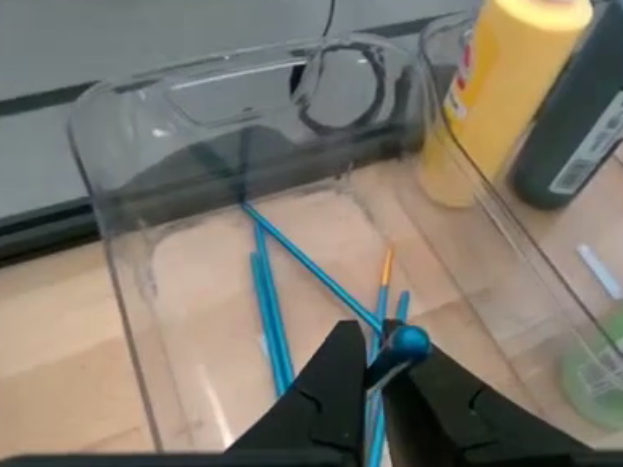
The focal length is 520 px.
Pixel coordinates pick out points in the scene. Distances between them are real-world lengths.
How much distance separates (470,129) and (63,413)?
0.865 feet

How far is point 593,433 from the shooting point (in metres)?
0.273

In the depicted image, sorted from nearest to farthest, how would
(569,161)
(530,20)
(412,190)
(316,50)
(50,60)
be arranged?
(530,20), (316,50), (569,161), (412,190), (50,60)

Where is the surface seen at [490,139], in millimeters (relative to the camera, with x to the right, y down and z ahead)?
(102, -54, 298)

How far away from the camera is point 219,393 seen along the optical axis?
27.0cm

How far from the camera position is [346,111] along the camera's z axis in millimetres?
321

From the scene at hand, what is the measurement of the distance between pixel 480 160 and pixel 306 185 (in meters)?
0.111

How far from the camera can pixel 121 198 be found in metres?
0.302

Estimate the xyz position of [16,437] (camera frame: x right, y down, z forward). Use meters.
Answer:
(-0.143, 0.099, 0.250)

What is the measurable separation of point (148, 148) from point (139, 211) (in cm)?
4.9

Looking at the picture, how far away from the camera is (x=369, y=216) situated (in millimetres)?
343

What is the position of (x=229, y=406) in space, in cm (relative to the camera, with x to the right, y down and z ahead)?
(-4.2, 8.9, 26.7)

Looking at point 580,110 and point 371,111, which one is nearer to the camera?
point 580,110

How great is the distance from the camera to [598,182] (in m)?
0.378

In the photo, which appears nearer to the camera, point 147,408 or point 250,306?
point 147,408

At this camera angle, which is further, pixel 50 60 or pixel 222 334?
pixel 50 60

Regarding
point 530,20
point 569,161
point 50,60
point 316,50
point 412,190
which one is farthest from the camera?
point 50,60

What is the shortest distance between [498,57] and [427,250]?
0.124 meters

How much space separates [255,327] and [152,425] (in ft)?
0.241

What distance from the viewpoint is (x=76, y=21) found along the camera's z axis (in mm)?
1730

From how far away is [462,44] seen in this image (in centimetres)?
29.1

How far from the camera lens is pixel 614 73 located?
0.882 feet

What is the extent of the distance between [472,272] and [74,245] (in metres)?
0.243
